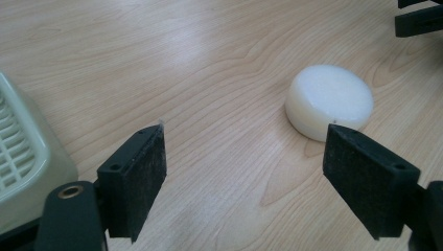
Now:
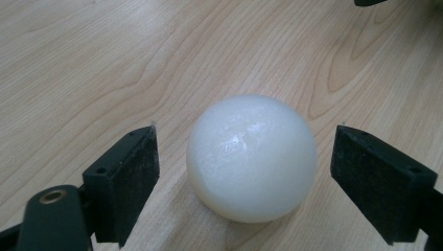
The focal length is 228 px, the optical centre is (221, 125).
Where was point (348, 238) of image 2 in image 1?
hidden
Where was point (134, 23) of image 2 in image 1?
[240, 25]
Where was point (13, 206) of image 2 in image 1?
[167, 107]
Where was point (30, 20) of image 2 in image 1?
[171, 11]
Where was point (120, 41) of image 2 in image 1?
[231, 33]
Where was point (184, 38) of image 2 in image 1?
[274, 39]
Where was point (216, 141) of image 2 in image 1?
[314, 82]
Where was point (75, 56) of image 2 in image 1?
[202, 36]
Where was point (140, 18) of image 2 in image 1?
[244, 23]
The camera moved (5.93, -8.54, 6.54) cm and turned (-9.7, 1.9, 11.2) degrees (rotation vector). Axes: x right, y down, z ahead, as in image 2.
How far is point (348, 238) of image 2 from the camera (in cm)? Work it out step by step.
Match in image 1: hidden, so can't triangulate
Depth ~ 12.2 cm
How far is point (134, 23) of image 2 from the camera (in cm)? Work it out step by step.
Match in image 1: (240, 25)
Lens distortion: small
With the camera's turn undone = (240, 25) rotated by (9.7, -1.9, -11.2) degrees = (208, -26)
Parallax in x = 208 - 134 = 74 px
Pixels from centre = 208 - 221 = -13 px
Depth = (focal length * move right - pixels from centre * move ahead) / parallax = (228 * 5.93 - (-13) * 6.54) / 74 = (1352.04 - (-85.02)) / 74 = 1437.06 / 74 = 19.4 cm
